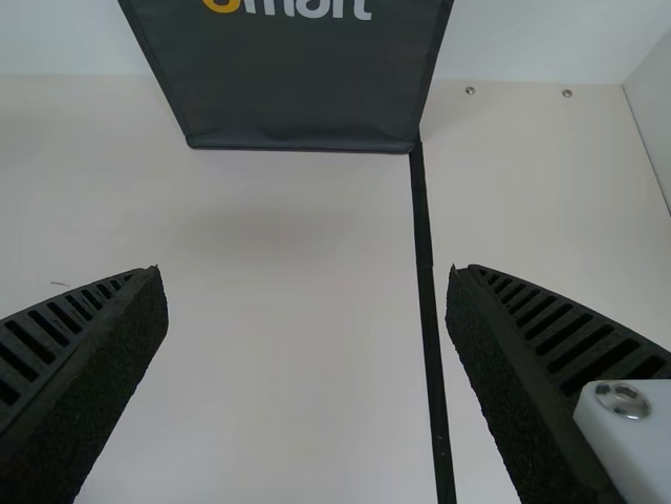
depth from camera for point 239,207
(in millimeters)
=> 499
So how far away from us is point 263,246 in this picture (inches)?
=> 18.8
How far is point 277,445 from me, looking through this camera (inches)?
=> 15.4
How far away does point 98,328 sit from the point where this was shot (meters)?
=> 0.084
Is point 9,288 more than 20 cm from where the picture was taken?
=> yes
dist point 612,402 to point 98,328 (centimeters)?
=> 9.4
